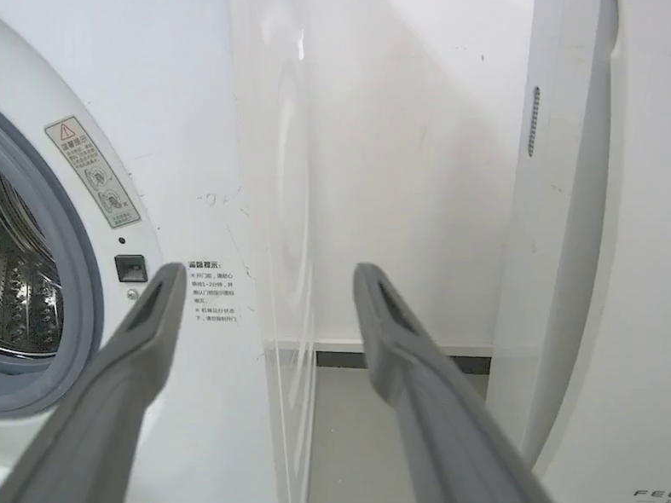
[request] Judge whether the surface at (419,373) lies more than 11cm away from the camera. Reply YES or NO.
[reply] NO
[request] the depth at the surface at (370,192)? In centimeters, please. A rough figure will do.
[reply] 79cm
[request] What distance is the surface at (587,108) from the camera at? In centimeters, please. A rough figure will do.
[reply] 42cm
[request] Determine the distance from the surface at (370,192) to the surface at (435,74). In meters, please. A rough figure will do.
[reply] 0.22m
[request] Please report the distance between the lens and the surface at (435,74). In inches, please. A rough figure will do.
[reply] 28in
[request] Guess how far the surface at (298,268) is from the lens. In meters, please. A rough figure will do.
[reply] 0.56m
